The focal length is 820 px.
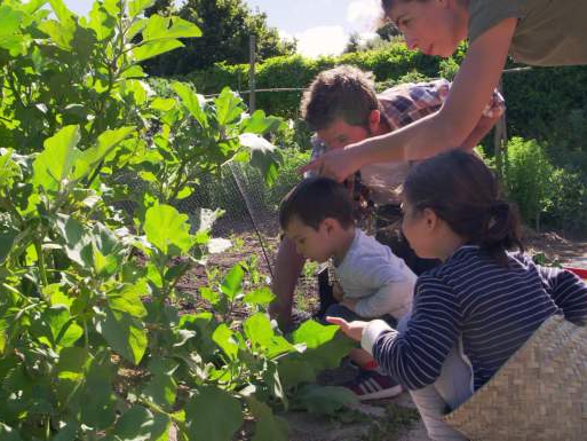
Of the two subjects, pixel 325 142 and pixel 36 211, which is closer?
pixel 36 211

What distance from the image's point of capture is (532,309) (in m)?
1.91

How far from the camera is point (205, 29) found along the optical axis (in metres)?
28.4

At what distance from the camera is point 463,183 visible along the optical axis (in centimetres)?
203

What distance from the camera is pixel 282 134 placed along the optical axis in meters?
9.63

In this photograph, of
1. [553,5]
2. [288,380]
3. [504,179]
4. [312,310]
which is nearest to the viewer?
[288,380]

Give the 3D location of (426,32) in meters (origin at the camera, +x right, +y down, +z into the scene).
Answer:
(0.39, -0.55, 2.39)

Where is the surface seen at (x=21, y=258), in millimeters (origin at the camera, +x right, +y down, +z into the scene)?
(-545, 76, 1669)

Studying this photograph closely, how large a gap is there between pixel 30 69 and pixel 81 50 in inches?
7.6

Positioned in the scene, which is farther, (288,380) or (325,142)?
(325,142)

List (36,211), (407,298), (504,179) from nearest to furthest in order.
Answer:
1. (36,211)
2. (407,298)
3. (504,179)

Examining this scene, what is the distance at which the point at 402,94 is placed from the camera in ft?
11.0

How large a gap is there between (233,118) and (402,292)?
1142 mm

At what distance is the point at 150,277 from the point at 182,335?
0.14m

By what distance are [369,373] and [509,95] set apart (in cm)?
1020

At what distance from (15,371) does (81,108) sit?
61 cm

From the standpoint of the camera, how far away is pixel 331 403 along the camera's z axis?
2.39 metres

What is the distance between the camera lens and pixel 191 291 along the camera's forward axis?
4.22 m

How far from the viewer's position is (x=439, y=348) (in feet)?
6.11

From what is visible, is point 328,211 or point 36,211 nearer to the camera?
point 36,211

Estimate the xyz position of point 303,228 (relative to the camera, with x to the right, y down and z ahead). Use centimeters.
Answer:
(4, 3, 293)

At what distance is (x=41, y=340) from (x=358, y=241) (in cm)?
167

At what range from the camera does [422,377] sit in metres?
1.85
